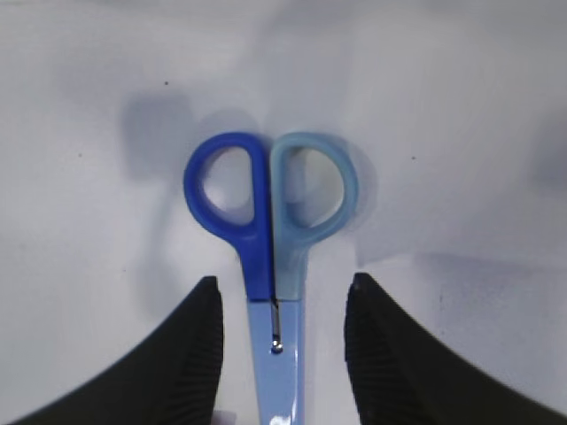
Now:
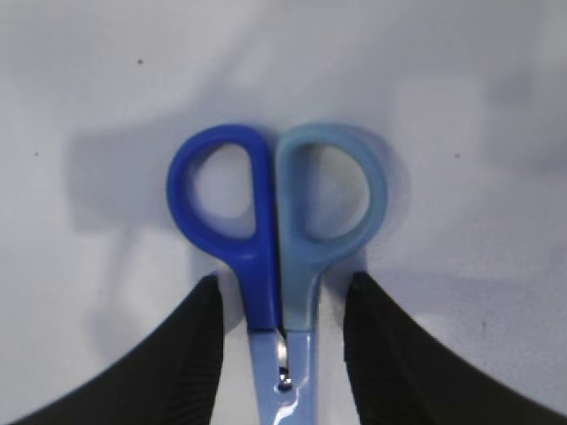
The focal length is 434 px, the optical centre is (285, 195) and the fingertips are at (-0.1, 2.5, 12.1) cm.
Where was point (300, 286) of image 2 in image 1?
[290, 264]
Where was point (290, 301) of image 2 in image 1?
[281, 276]
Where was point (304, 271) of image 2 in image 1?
[293, 251]
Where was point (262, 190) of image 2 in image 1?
[260, 185]
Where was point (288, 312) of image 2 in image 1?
[280, 285]
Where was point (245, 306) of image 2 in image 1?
[245, 280]
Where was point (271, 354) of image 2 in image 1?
[266, 321]
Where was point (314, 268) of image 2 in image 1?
[301, 249]
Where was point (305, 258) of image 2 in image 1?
[294, 240]
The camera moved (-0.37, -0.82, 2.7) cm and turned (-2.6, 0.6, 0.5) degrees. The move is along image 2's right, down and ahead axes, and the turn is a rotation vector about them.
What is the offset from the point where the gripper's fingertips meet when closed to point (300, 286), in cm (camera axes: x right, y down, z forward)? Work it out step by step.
Same point in image 1: (290, 264)
Lens distortion: small
Without the rotation = (290, 264) rotated by (2.6, -0.6, -0.5) degrees = (286, 244)
Shift in y = 244 - 286 = -42 px
Pixels from centre = 244 - 195 = 49 px
Depth = (focal length × move down - pixels from centre × move ahead) / shift = (434 × (-0.82) - 49 × 2.7) / (-42) = (-355.88 - 132.3) / (-42) = -488.18 / (-42) = 11.6 cm
Right of the camera = (x - centre x) × depth / focal length = (300 - 285) × 11.6 / 434 = 0.4 cm
Down from the camera = (y - centre y) × depth / focal length = (286 - 195) × 11.6 / 434 = 2.4 cm
From the fingertips = (right, down, depth) - fingertips = (0.4, 2.4, 11.6) - (-0.1, 2.5, 12.1) = (0.5, -0.1, -0.5) cm
Would the fingertips close on that exact spot? yes
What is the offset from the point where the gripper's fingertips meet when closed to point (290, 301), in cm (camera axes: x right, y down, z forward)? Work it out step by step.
Same point in image 1: (281, 276)
Lens distortion: small
Without the rotation = (281, 276) rotated by (2.6, -0.6, -0.5) degrees = (277, 256)
Shift in y = 256 - 301 = -45 px
Pixels from centre = 256 - 195 = 61 px
Depth = (focal length × move down - pixels from centre × move ahead) / shift = (434 × (-0.82) - 61 × 2.7) / (-45) = (-355.88 - 164.7) / (-45) = -520.58 / (-45) = 11.6 cm
Right of the camera = (x - centre x) × depth / focal length = (290 - 285) × 11.6 / 434 = 0.1 cm
Down from the camera = (y - centre y) × depth / focal length = (301 - 195) × 11.6 / 434 = 2.8 cm
From the fingertips = (right, down, depth) - fingertips = (0.1, 2.8, 11.6) - (-0.1, 2.5, 12.1) = (0.2, 0.3, -0.5) cm
Would the fingertips close on that exact spot? yes
